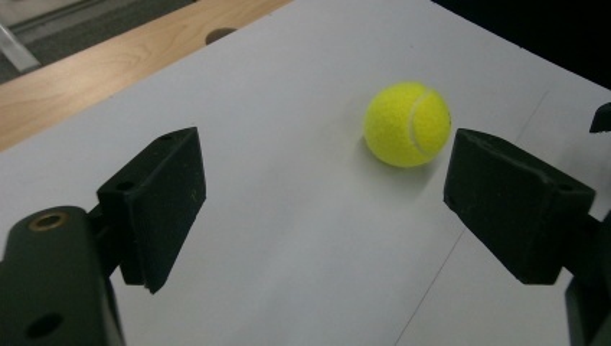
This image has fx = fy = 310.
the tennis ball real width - 6.3 centimetres.
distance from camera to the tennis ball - 22.2 centimetres.
